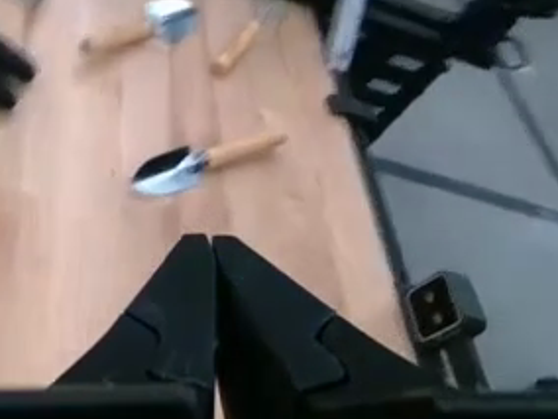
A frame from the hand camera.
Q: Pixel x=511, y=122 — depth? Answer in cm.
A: 293.0 cm
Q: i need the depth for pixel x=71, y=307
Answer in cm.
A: 39.3 cm
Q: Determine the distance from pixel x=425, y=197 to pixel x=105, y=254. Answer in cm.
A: 191.7 cm
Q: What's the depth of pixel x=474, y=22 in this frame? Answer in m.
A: 0.887 m
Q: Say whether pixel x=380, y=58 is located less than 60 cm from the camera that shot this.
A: no
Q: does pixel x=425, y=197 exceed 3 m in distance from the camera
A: no
